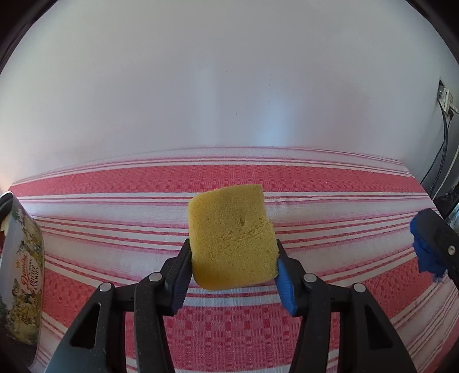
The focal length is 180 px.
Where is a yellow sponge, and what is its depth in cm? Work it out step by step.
Pixel: (231, 238)
Opposite edges: (190, 244), (273, 230)
Size in pixels = √((273 − 190)² + (244 − 230)²) = 84 px
True size ≈ 5.0 cm
Distance = focal length × true size / size in pixels = 180 × 5.0 / 84 = 10.7 cm
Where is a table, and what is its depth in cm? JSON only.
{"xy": [115, 184], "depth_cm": 20.3}
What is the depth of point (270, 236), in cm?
9.9
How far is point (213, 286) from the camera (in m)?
0.092
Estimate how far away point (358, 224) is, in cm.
16.2
